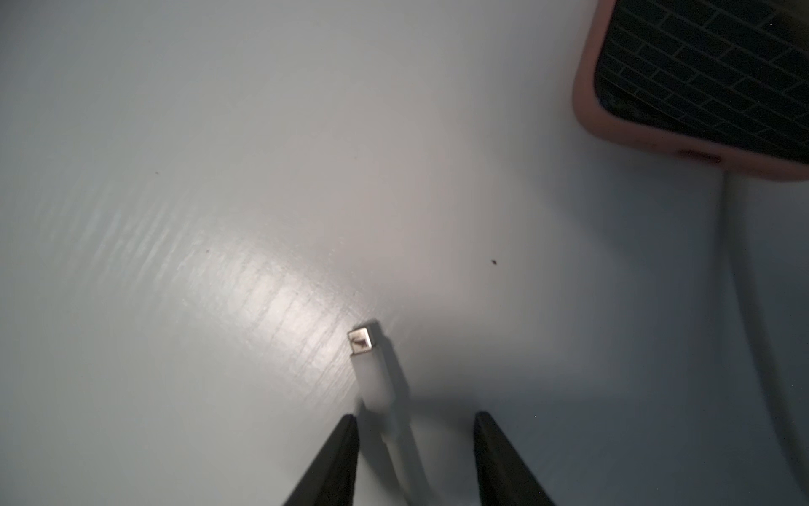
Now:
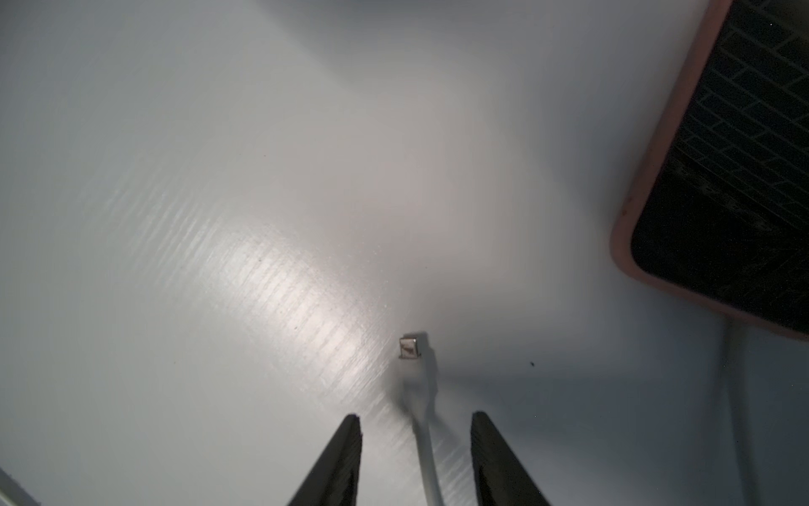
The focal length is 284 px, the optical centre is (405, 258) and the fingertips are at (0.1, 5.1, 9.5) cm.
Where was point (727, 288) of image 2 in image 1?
[722, 123]
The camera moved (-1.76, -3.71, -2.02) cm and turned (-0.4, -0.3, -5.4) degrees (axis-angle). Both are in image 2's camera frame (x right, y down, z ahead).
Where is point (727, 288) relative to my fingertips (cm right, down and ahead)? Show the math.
Match in image 1: (722, 123)
Lens distortion: small
Corrected for the turn = (722, 123) rotated by (0.4, 0.3, 5.4) degrees = (738, 151)
Parallax in y = 151 − 288 = -137 px
Pixels from centre = 151 − 258 = -107 px
Depth = (focal length × move down − pixels from centre × move ahead) / parallax = (284 × (-3.71) − (-107) × (-2.02)) / (-137) = (-1053.64 − 216.14) / (-137) = -1269.78 / (-137) = 9.3 cm
Right of the camera = (x − centre x) × depth / focal length = (727 − 405) × 9.3 / 284 = 10.5 cm
Down from the camera = (y − centre y) × depth / focal length = (288 − 258) × 9.3 / 284 = 1.0 cm
From the fingertips = (right, down, depth) − fingertips = (10.5, 1.0, 9.3) − (0.1, 5.1, 9.5) = (10.4, -4.1, -0.2) cm
Between the fingers? no
